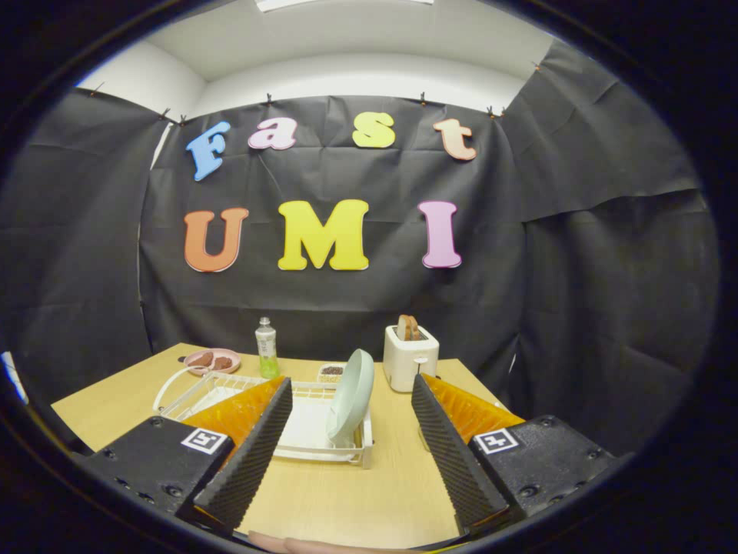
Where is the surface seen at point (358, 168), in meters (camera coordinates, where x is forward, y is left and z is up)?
(0.907, 0.037, 0.502)

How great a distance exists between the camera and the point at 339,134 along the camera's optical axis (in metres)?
0.891

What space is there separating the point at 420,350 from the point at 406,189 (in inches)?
27.43

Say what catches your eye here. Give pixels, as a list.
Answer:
- desk [334, 492]

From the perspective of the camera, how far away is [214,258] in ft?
2.822

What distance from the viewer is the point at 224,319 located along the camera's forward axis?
2.835 ft

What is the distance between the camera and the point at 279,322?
2.915 feet

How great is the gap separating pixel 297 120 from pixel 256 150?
0.251 meters

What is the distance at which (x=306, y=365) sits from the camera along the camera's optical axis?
2.537 feet

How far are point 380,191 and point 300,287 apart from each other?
0.521 m

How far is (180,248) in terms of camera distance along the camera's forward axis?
83.7 centimetres

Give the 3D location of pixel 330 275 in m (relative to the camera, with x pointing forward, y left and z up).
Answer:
(0.908, 0.143, 0.008)

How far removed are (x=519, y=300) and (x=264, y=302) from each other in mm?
1067

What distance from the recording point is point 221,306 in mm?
862

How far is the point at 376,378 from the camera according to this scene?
709 millimetres
